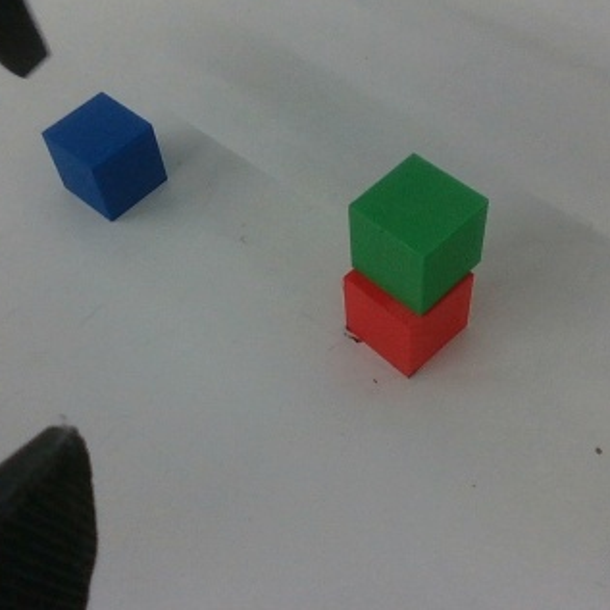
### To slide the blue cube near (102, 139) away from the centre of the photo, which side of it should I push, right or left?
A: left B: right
B

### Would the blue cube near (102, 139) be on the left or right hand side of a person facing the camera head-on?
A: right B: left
A

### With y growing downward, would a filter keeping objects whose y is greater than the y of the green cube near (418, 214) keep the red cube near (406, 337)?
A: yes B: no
A

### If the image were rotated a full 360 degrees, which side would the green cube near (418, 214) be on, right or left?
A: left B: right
B

